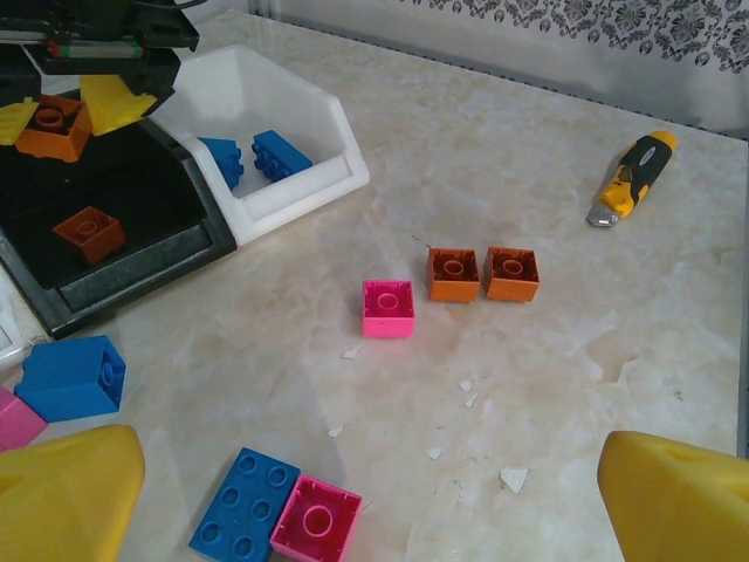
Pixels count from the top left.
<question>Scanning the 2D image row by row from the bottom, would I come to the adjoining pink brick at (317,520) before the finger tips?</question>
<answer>Yes.</answer>
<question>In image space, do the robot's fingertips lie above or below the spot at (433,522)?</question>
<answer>In the shot, the robot's fingertips are above the spot at (433,522).</answer>
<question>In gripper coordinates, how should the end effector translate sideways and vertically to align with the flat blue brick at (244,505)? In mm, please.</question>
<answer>Move 57mm to the left and 110mm down.</answer>
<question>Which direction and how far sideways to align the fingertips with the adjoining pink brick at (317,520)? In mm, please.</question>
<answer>About 23mm to the left.</answer>
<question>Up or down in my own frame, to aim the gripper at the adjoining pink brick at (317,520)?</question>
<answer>Move the gripper down.</answer>
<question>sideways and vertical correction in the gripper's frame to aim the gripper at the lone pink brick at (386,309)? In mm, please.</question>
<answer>Move the gripper 10mm to the right and 67mm down.</answer>
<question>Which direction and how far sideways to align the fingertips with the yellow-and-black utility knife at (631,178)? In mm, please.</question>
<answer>About 223mm to the right.</answer>
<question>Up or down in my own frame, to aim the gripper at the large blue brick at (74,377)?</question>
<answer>Go down.</answer>
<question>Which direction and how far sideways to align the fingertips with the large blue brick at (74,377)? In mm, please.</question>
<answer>About 154mm to the left.</answer>
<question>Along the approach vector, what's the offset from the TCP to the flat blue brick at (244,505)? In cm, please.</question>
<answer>About 7.3cm.</answer>
